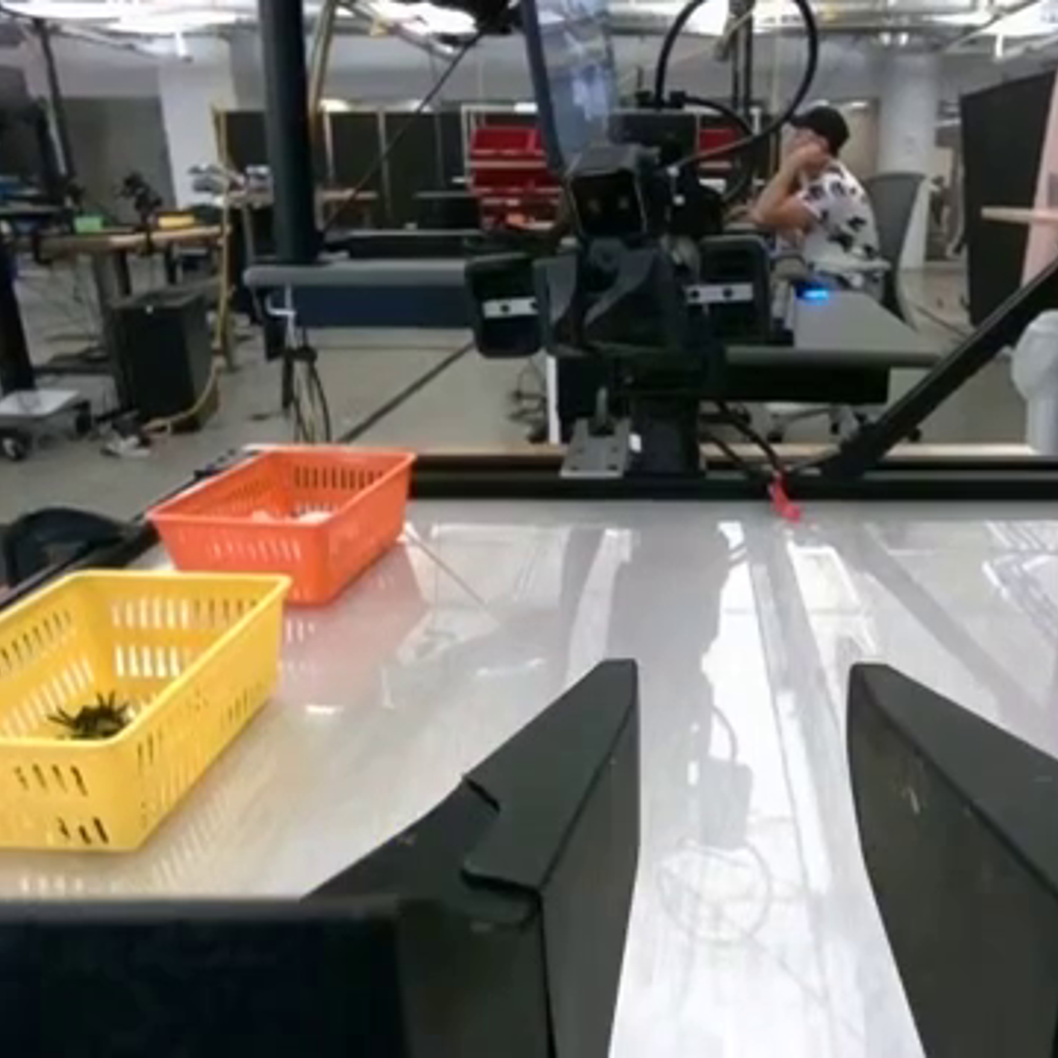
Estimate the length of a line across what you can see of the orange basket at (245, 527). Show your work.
Real size ≈ 15.0 cm
Opposite edges: (157, 526), (401, 526)
Size in the image = 401 - 157 = 244 px
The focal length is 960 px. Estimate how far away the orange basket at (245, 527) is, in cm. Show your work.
Depth = focal length × real size / size in the image = 960 × 15.0 / 244 = 59.0 cm
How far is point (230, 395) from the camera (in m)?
4.753
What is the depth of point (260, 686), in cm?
44.9
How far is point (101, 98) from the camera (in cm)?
439.1
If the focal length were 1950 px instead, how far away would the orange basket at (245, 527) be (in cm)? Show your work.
Depth = focal length × real size / size in the image = 1950 × 15.0 / 244 = 119.9 cm
